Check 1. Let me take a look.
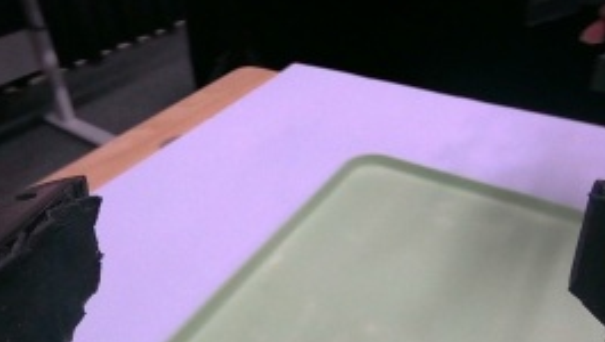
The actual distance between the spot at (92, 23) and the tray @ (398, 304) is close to 253.5cm.
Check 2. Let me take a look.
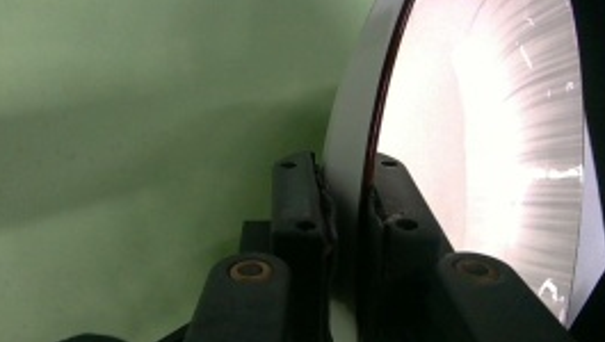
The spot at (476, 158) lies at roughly 20.7cm from the camera.
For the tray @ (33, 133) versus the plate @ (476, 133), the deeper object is the plate.
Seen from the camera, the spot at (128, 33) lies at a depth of 14.4cm.
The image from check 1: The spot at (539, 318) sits 35.7cm from the camera.
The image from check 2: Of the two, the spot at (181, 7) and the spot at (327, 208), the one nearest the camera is the spot at (327, 208).
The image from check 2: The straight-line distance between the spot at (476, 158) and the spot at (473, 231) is 3.0cm.
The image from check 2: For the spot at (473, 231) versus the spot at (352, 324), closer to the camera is the spot at (352, 324).
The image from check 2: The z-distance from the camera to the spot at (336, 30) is 21.7cm.
